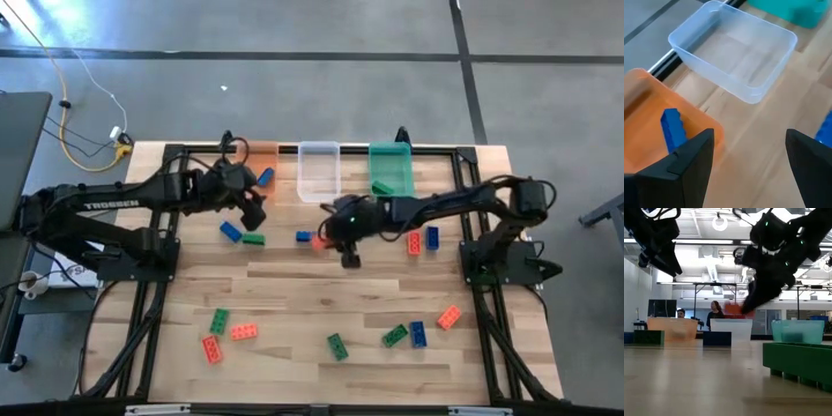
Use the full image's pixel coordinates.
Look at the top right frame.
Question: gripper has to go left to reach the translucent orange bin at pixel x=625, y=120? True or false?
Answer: true

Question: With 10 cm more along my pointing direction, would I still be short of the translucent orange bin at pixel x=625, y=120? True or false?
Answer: true

